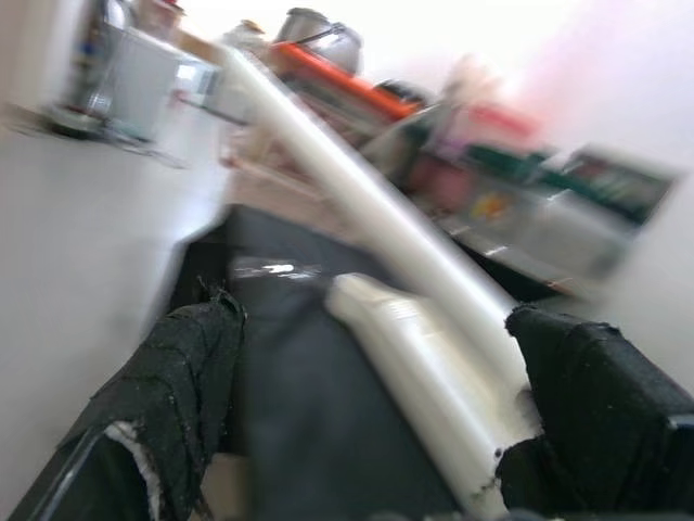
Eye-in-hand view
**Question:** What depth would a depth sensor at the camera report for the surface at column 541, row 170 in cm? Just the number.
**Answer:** 87.4

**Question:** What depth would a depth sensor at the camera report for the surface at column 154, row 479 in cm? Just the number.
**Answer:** 6.3

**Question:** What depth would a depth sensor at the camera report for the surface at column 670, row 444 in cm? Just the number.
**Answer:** 6.0

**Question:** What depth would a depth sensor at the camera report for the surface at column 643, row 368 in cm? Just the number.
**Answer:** 7.0

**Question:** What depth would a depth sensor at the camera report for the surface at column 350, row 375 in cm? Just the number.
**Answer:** 38.6

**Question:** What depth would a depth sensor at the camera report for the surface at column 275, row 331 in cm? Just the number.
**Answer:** 39.5

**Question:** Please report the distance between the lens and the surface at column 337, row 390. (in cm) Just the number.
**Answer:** 35.8

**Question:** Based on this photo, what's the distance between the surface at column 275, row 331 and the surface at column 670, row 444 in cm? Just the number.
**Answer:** 35.5

